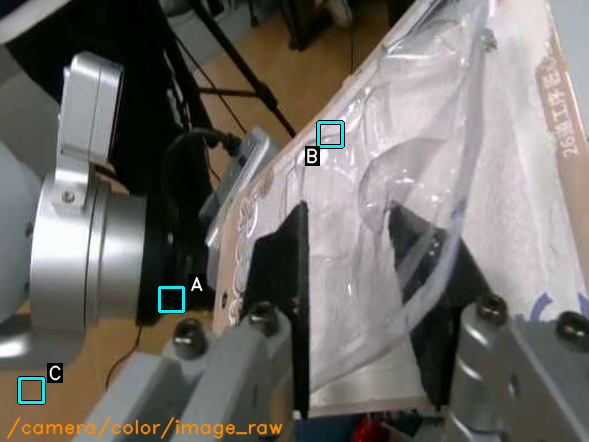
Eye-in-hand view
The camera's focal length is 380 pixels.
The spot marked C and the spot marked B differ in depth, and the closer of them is the spot marked B.
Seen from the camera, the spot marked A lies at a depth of 23.6 centimetres.
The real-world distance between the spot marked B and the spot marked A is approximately 13.0 centimetres.
